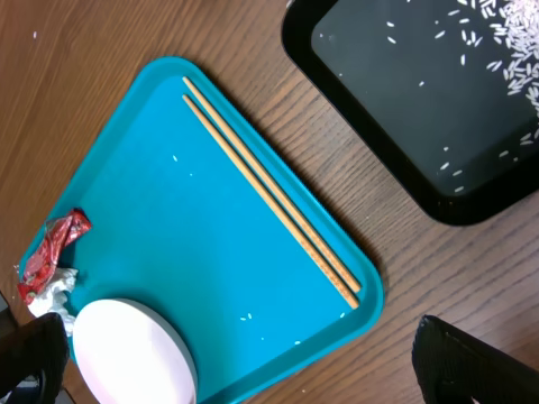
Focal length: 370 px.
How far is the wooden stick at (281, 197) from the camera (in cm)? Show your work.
Real size ≈ 24.2 cm
Edge pixels: (183, 77), (359, 291)
Size in pixels = √((359 − 183)² + (291 − 77)²) = 277 px
Distance from the camera = focal length × real size / size in pixels = 370 × 24.2 / 277 = 32.3 cm
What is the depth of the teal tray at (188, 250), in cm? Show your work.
Real size ≈ 30.7 cm
Edge pixels: (94, 145), (298, 369)
Size in pixels = √((298 − 94)² + (369 − 145)²) = 303 px
Distance from the camera = focal length × real size / size in pixels = 370 × 30.7 / 303 = 37.5 cm
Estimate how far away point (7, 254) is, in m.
0.534
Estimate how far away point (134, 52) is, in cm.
35.5
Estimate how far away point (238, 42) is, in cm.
30.7
